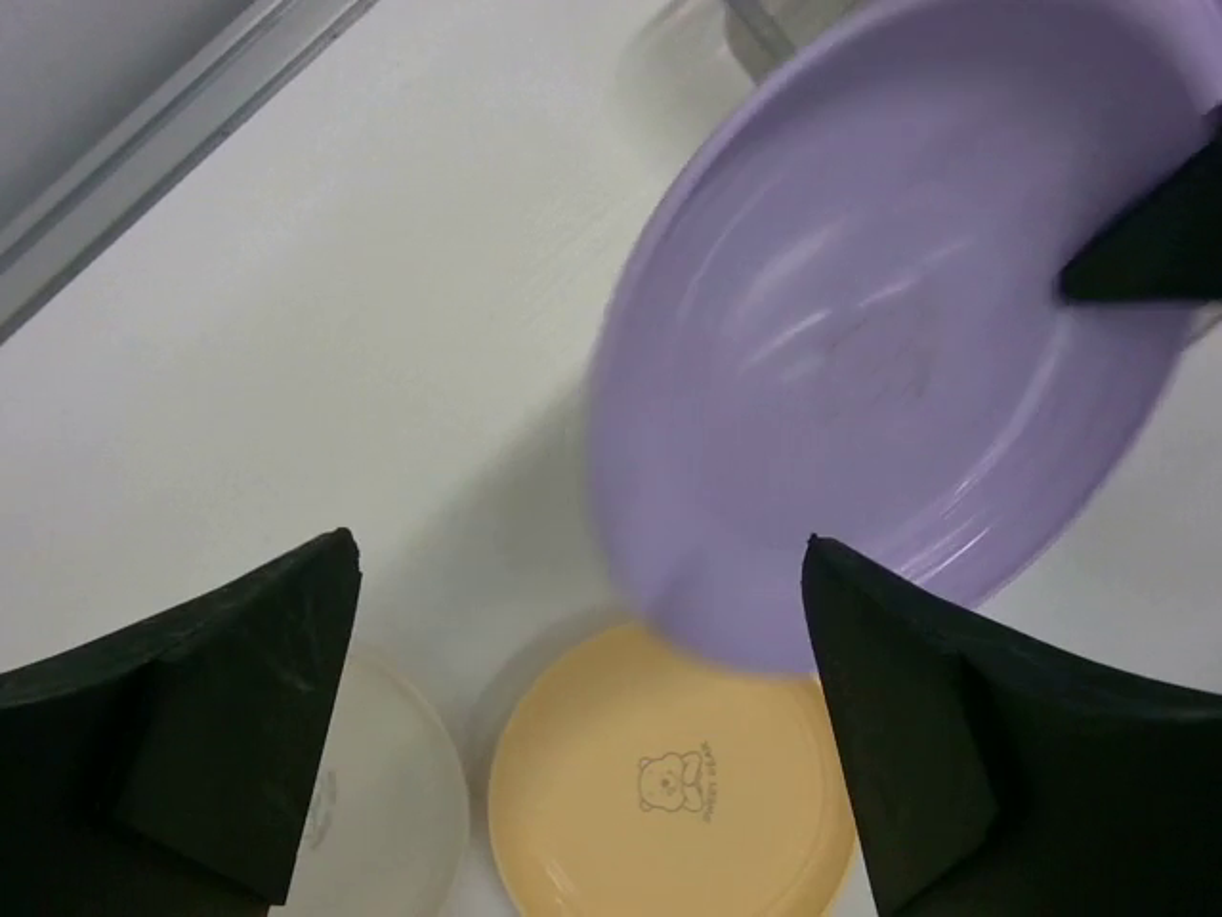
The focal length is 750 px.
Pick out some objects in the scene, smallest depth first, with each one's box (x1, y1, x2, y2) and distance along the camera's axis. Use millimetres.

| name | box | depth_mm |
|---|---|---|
| white plate | [271, 650, 470, 917] | 406 |
| yellow plate | [489, 625, 855, 917] | 413 |

